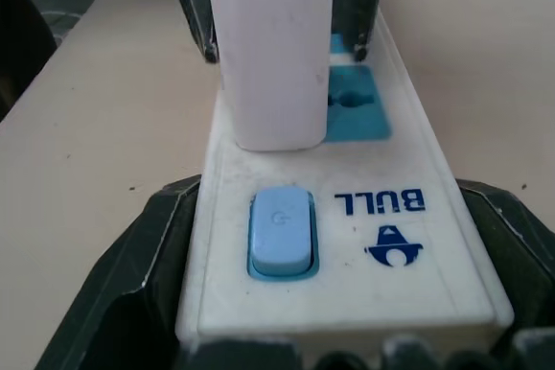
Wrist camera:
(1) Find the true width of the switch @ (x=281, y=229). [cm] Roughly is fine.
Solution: 1 centimetre
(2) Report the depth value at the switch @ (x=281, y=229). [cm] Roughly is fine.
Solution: 7 centimetres
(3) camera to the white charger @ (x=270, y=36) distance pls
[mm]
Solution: 71 millimetres
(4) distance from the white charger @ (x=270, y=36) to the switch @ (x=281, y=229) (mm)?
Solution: 36 millimetres
